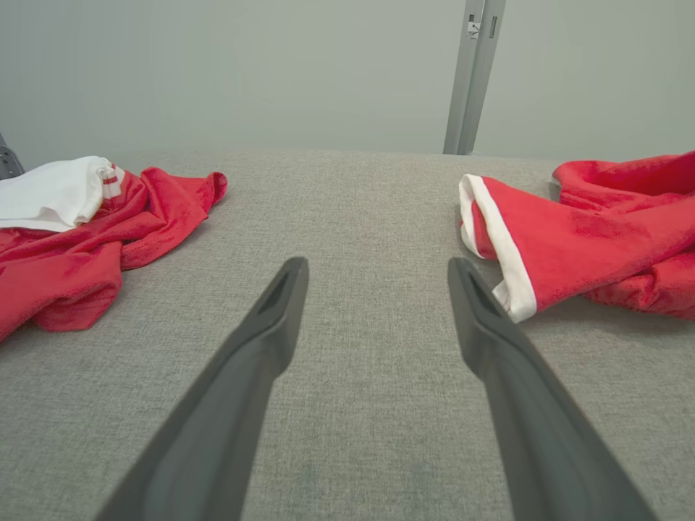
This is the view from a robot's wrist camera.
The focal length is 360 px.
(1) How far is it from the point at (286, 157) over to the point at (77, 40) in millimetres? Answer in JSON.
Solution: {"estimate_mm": 575}
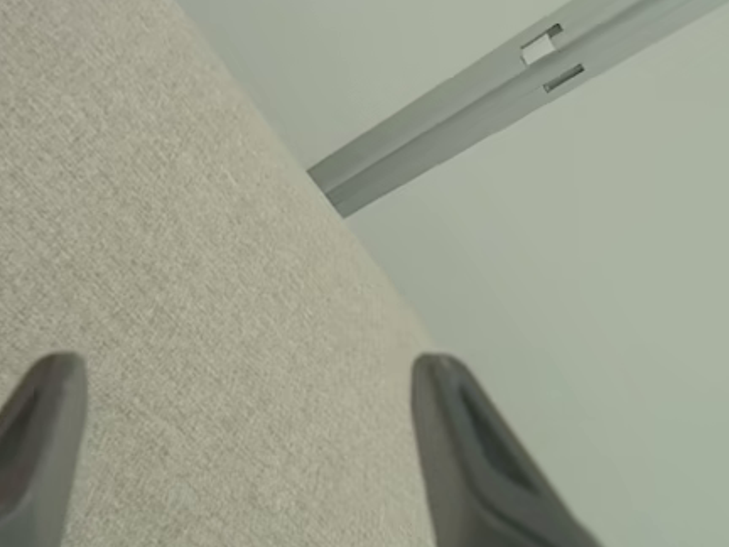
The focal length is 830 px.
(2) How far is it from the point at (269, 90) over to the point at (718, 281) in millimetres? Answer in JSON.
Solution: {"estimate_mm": 470}
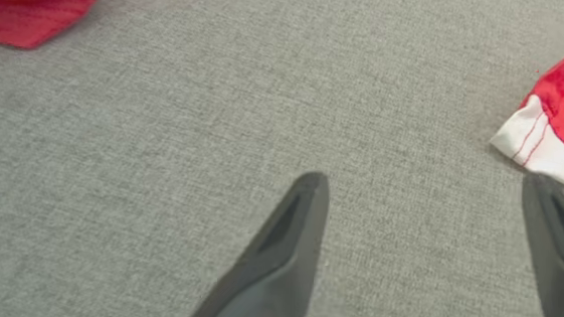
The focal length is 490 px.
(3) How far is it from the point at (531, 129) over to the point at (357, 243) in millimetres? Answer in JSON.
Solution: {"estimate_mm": 87}
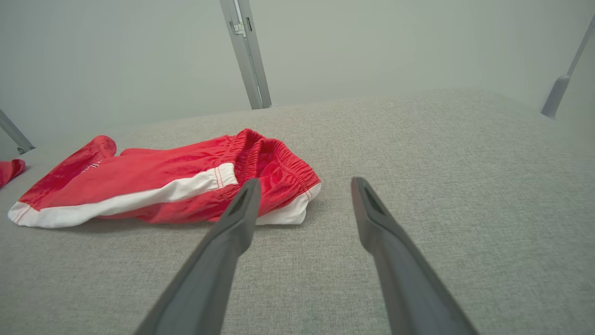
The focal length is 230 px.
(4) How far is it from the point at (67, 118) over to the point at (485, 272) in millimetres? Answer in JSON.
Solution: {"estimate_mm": 1234}
